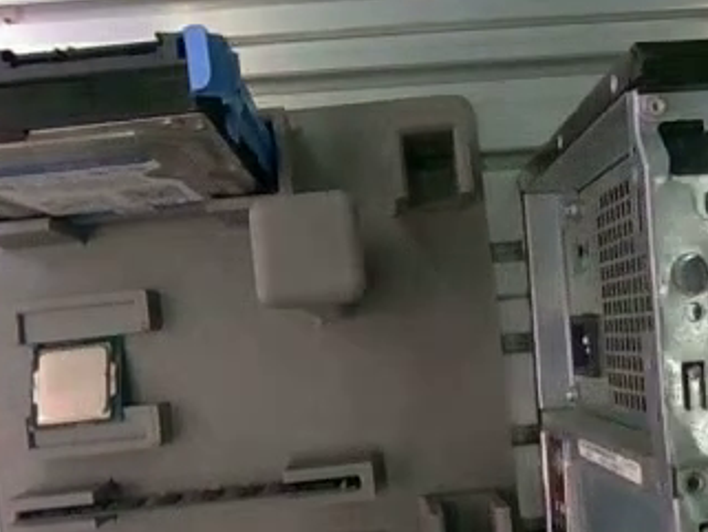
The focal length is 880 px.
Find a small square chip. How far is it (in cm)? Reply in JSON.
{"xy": [73, 387], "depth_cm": 35.6}
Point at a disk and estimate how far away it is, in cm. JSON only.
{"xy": [25, 124], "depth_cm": 22.3}
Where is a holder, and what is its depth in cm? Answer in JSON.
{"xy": [223, 400], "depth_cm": 36.6}
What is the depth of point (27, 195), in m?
0.296
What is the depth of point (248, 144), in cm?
28.6
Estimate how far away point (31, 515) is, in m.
0.345
